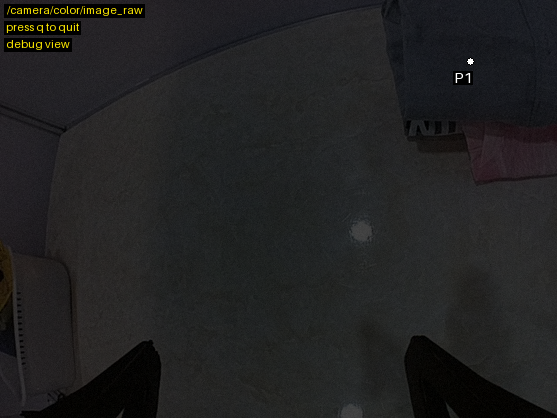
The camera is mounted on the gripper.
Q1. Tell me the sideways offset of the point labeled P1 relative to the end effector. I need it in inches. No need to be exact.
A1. Right 6 inches

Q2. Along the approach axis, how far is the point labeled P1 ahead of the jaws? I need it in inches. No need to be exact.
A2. Approx. 6 inches

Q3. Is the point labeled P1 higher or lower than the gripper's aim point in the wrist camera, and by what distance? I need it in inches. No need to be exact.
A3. Up 5 inches

